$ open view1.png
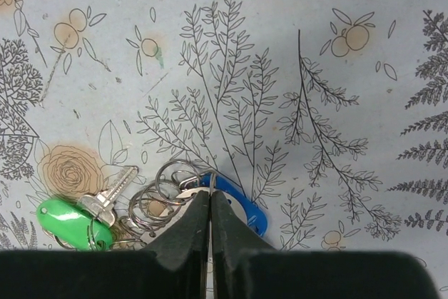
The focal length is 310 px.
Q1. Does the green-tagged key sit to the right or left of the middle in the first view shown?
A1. left

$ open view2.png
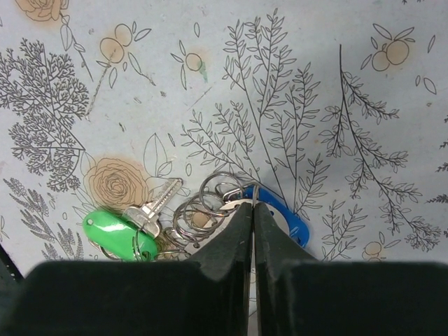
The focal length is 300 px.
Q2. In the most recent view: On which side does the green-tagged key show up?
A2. left

